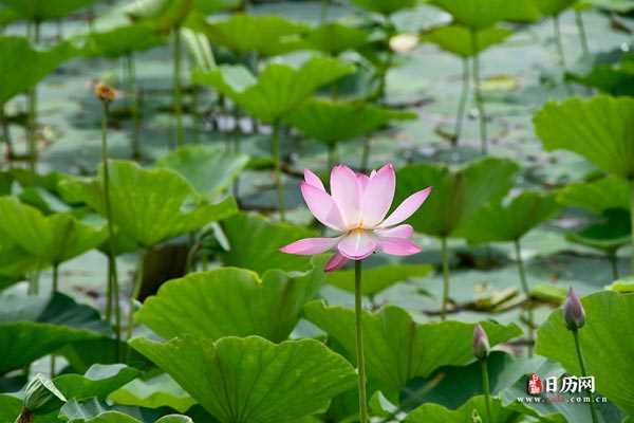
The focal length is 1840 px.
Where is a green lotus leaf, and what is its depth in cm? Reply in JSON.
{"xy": [402, 342], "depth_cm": 285.8}
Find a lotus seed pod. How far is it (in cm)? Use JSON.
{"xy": [42, 397], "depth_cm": 249.2}
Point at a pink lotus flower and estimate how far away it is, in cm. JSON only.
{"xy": [358, 216], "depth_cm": 239.4}
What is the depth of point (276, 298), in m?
2.947
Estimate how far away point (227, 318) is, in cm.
296.8
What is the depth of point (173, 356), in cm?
267.0
